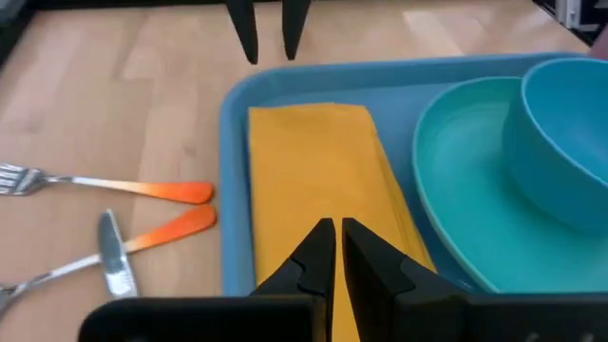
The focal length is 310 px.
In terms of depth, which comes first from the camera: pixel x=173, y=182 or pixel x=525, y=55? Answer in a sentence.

Looking at pixel x=173, y=182 and pixel x=525, y=55, the camera sits closer to pixel x=173, y=182.

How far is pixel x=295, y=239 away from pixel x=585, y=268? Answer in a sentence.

Taking depth into account, pixel x=295, y=239 and pixel x=585, y=268 are 21.0 cm apart.

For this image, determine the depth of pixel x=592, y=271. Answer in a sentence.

The range from the camera to pixel x=592, y=271 is 21.9 cm.

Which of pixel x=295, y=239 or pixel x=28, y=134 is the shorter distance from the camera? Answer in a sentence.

Between pixel x=295, y=239 and pixel x=28, y=134, the one that comes first in depth is pixel x=295, y=239.

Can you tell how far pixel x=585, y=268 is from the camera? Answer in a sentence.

The distance between the lens and pixel x=585, y=268 is 21.9 cm.

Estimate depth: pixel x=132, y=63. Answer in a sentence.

Pixel x=132, y=63 appears at a camera distance of 34.4 cm.

